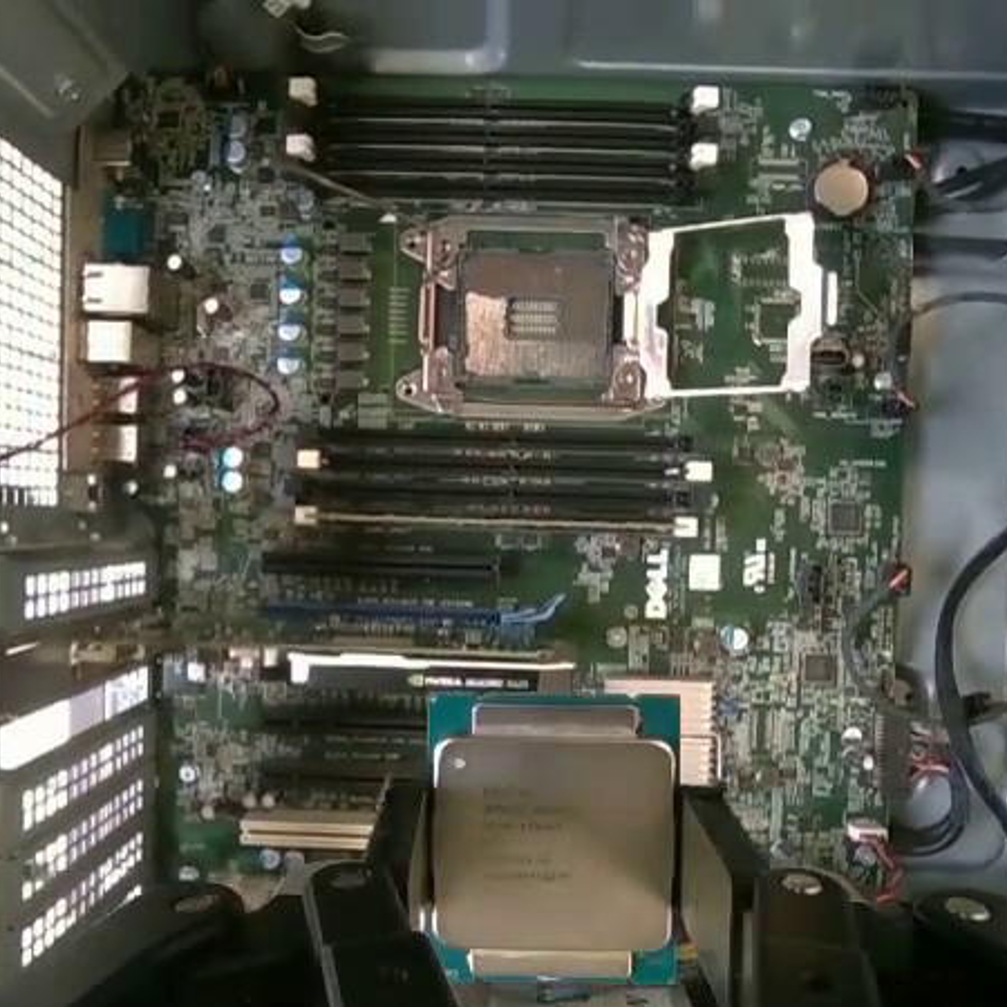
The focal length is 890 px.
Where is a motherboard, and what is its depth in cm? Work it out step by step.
Pixel: (524, 403)
Endpoints: (139, 486), (898, 498)
Span in pixels = sqrt((898 - 139)^2 + (498 - 486)^2) = 759 px
Actual span ≈ 29.2 cm
Depth = focal length * actual span / span in pixels = 890 * 29.2 / 759 = 34.2 cm
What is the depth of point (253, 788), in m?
0.341
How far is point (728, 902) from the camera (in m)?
0.120
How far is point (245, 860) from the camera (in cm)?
34.5
